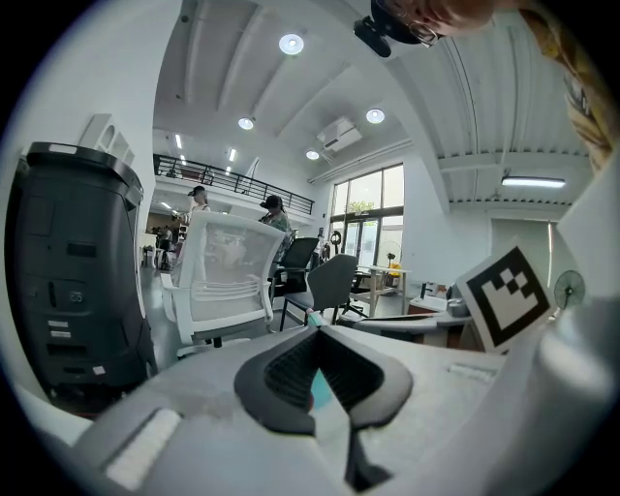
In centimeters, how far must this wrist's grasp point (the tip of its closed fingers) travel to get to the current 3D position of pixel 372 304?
127.5

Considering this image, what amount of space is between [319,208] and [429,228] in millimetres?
4233

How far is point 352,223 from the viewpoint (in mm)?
5175

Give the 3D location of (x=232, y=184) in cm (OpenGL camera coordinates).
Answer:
(-291.3, 240.5, -469.2)

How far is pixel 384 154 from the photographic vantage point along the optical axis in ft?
12.206

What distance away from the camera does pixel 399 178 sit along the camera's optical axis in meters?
3.836

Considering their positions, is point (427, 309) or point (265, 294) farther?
point (427, 309)

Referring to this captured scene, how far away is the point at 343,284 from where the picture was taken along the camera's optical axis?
102.6 cm

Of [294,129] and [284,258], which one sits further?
[294,129]

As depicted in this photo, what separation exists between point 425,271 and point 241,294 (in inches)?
158.97

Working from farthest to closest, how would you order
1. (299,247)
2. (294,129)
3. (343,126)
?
(294,129) > (343,126) > (299,247)

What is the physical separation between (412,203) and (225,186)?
19.789ft

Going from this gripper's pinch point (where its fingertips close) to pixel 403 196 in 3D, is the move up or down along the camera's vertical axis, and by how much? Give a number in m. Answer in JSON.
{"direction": "up", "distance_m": 1.646}

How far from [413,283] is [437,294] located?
89.0cm

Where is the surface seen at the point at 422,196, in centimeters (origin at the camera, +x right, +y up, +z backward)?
(291.5, 143.6, -321.0)

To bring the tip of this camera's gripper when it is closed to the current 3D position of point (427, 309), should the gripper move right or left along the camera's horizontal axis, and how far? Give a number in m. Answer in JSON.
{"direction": "right", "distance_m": 1.005}

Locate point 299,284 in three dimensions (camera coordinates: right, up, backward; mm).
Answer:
(-132, -350, -1468)

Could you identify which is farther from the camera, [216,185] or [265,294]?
[216,185]

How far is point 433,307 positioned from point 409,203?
3.441 m

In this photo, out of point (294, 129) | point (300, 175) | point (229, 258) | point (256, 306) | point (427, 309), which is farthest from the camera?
point (300, 175)

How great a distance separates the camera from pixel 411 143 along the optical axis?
3041 millimetres

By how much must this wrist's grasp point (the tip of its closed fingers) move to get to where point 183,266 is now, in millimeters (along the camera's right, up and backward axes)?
(-481, -8, -322)

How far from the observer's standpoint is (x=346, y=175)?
5182 mm

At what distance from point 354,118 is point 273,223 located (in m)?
4.430

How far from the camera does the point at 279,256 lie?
174.6 cm

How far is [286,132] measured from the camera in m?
4.465

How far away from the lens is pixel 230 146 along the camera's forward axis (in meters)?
4.117
